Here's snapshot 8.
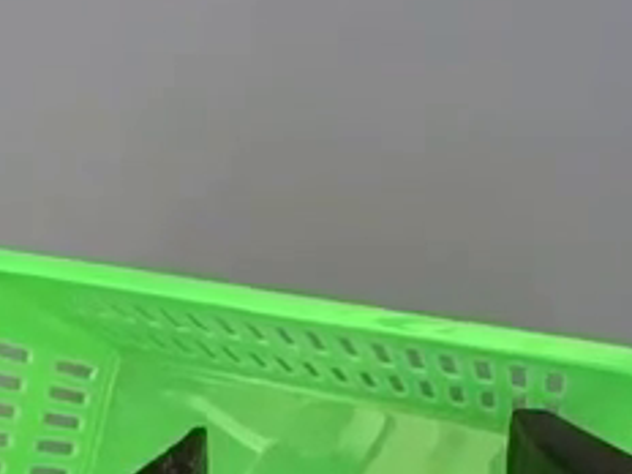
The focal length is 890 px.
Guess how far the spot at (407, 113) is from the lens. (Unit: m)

Roughly 0.244 m from the viewpoint.

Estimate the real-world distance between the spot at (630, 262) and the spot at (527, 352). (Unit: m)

It comes to 0.070 m.

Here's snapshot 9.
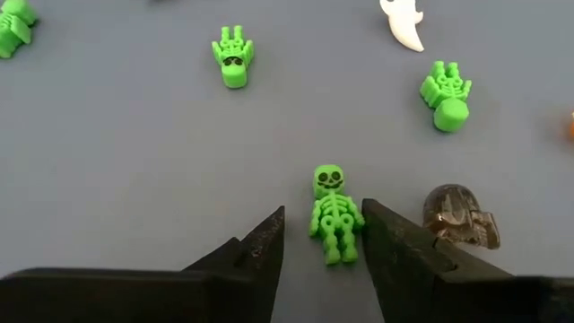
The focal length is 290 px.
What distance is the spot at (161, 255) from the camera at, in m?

0.104 m, roughly.

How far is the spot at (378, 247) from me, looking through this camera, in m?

Roughly 0.086 m from the viewpoint.

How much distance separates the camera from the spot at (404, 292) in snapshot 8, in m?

I'd say 0.230 m.

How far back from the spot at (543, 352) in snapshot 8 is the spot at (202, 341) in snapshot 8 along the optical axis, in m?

About 0.050 m.

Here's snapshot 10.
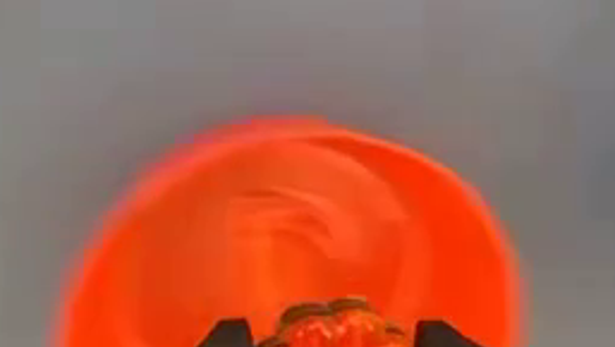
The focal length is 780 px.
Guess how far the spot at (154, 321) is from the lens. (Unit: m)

Depth: 0.222 m.

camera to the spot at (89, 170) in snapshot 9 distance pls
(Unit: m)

Depth: 0.119 m.

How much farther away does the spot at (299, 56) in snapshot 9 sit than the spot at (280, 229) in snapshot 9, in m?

The spot at (299, 56) in snapshot 9 sits 0.061 m further back.

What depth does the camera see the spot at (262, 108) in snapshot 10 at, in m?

Its depth is about 0.214 m.

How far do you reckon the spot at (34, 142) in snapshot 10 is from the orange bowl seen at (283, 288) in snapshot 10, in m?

About 0.082 m apart.

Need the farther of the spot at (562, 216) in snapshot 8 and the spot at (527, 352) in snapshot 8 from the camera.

The more distant is the spot at (562, 216) in snapshot 8.

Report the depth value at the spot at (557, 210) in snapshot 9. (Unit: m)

Close to 0.111 m.

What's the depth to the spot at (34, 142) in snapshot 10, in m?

It's 0.205 m away.

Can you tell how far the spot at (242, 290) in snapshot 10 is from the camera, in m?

0.227 m from the camera.

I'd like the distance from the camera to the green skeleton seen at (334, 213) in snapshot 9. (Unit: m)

It's about 0.100 m away.

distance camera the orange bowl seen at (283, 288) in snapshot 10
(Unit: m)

Looks like 0.229 m.

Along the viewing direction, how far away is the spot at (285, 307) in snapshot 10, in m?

Close to 0.229 m.

